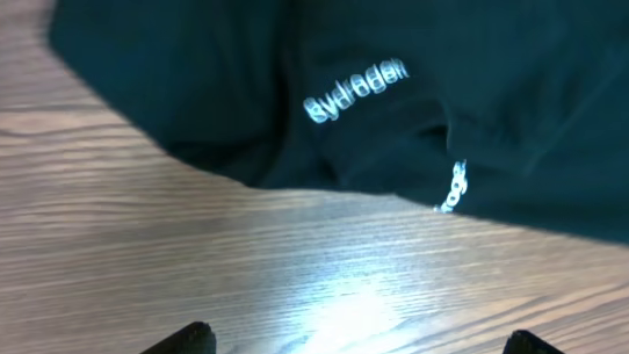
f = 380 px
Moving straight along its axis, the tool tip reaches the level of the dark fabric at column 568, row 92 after 17.2 cm.
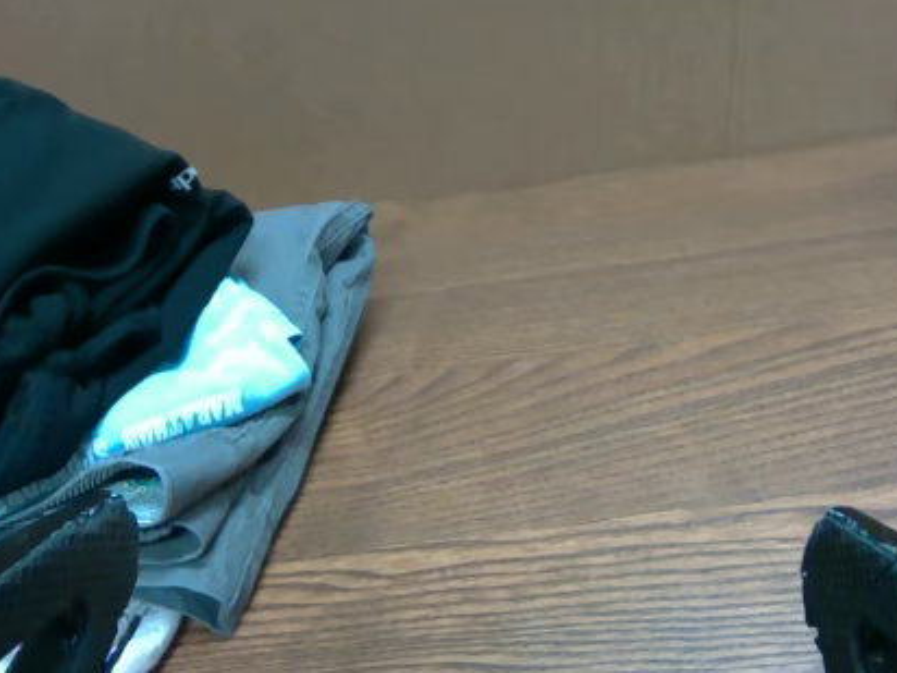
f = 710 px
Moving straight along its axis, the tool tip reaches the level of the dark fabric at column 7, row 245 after 17.5 cm.
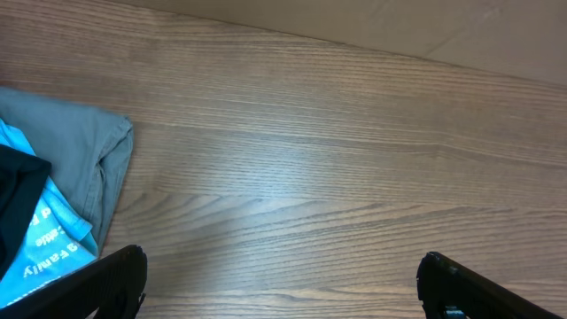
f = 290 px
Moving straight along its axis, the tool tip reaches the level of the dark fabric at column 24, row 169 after 13.7 cm.
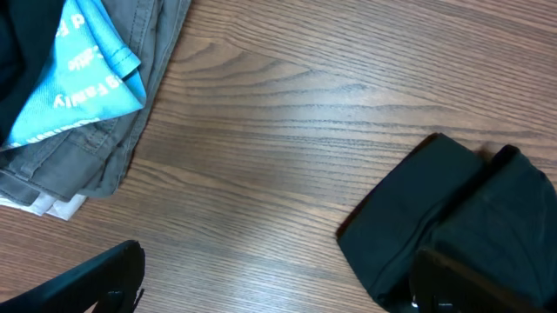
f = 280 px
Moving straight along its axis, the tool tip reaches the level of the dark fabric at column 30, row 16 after 11.4 cm.
